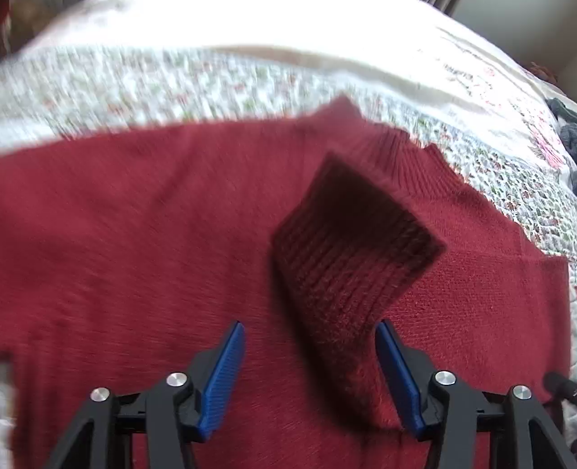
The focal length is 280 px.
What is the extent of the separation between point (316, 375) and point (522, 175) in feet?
1.325

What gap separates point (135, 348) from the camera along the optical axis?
0.381 ft

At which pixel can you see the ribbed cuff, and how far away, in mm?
(355, 243), 121 mm

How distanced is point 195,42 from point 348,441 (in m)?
0.412

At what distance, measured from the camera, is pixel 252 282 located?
5.87 inches

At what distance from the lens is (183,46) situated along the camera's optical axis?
0.873ft

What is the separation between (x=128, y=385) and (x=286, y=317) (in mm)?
92

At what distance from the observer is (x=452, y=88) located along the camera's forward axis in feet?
1.219

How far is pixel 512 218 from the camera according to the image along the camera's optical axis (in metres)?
0.261

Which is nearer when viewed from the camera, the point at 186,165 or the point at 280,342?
the point at 280,342

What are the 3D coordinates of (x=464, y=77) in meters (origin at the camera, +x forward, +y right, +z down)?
(0.418, 0.350, -0.333)

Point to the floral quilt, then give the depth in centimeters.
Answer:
(152, 81), 22.5 centimeters

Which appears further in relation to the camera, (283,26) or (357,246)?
(283,26)

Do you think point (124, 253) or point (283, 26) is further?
point (283, 26)

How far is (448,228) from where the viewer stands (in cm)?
20.7

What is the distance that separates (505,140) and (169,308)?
503mm

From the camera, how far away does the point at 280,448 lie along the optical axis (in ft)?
0.350

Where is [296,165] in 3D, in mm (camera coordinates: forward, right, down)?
(197, 5, -50)

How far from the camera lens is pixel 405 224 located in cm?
10.7

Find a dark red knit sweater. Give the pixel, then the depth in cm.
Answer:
[129,234], 14.5 cm
